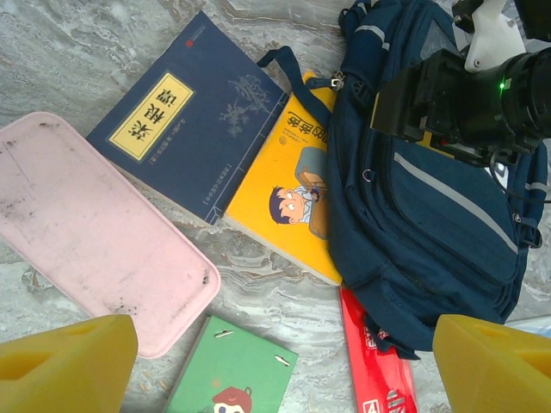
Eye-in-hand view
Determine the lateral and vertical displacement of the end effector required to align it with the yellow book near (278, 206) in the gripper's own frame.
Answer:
left 0.5 cm, down 7.5 cm
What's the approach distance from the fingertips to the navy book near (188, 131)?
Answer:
approx. 25.6 cm
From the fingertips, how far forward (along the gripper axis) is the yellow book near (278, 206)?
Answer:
approx. 24.1 cm
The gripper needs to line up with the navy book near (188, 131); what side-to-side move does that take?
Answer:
left 9.3 cm
